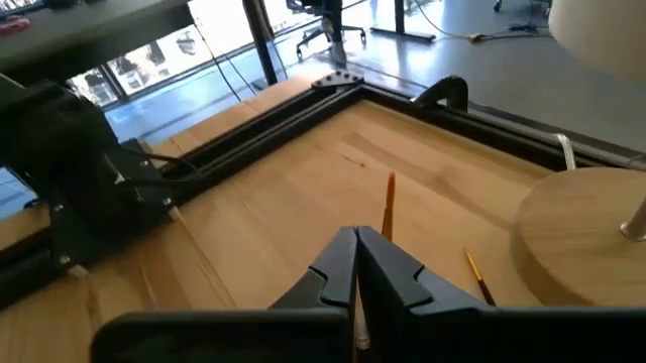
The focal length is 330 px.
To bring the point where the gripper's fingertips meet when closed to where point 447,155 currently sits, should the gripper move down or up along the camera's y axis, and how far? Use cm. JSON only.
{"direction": "up", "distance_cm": 4.8}

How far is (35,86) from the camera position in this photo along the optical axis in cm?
30.1

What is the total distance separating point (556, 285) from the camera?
0.698ft

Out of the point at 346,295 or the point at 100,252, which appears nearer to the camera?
the point at 346,295

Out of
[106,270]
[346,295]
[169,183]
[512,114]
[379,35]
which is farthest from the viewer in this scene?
[379,35]

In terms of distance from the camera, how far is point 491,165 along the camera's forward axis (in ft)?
1.125

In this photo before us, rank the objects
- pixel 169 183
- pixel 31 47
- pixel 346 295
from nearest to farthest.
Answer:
1. pixel 346 295
2. pixel 169 183
3. pixel 31 47

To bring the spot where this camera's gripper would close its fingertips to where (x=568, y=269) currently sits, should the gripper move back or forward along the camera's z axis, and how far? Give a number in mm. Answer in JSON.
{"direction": "forward", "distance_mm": 103}

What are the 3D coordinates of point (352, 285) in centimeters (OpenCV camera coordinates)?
(0.5, 2.1, 6.5)

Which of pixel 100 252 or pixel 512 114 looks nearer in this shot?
pixel 100 252

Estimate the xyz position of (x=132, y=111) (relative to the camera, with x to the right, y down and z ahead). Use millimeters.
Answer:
(-1702, -607, 2801)

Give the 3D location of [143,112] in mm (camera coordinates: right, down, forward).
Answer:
(-1581, -589, 2759)

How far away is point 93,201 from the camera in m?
0.324

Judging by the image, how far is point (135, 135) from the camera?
2438 mm

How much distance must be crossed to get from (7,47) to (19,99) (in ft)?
1.378

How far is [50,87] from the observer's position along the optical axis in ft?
0.972

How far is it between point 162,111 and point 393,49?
199.4 cm

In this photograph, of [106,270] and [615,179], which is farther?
[106,270]

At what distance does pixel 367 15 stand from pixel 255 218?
360.1 centimetres

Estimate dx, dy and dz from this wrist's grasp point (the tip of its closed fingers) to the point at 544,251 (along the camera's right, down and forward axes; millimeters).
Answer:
(138, 30, 116)

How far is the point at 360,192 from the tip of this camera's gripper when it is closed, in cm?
24.3

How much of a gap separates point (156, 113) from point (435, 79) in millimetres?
2206

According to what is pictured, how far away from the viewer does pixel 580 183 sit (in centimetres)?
26.3

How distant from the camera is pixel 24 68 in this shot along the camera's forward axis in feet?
1.697

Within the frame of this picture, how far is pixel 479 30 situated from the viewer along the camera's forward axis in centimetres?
266.7

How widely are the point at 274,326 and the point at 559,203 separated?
0.939 feet

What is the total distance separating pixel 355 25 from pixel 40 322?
11.156 ft
